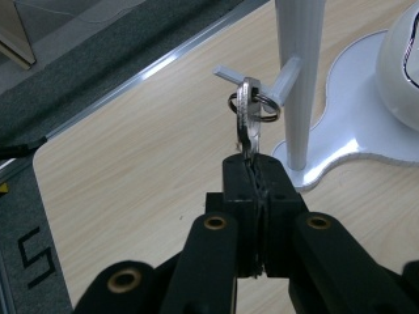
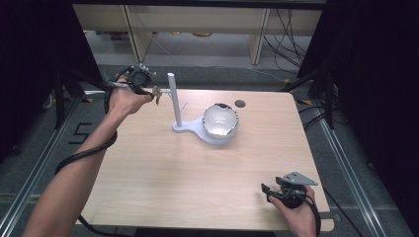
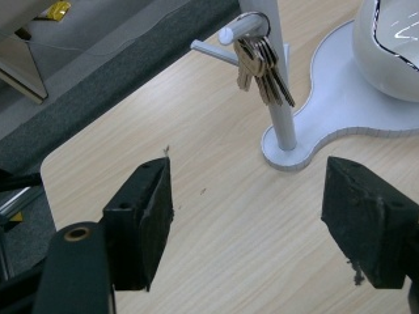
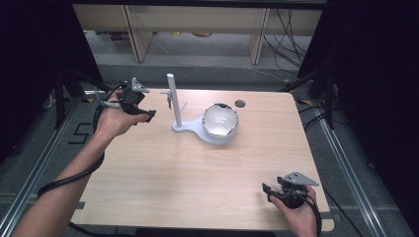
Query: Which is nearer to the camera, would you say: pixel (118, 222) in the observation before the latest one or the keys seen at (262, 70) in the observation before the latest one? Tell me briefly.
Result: Pixel (118, 222) in the observation before the latest one, I think.
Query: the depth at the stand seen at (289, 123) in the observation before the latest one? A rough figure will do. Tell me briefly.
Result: I'd say 269 mm.
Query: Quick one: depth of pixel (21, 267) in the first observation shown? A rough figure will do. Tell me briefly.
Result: Roughly 1121 mm.
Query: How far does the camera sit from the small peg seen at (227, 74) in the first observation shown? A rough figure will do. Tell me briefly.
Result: I'd say 186 mm.
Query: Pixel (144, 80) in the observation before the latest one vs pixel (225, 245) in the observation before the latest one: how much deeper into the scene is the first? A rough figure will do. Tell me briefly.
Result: Roughly 1141 mm farther from the camera.
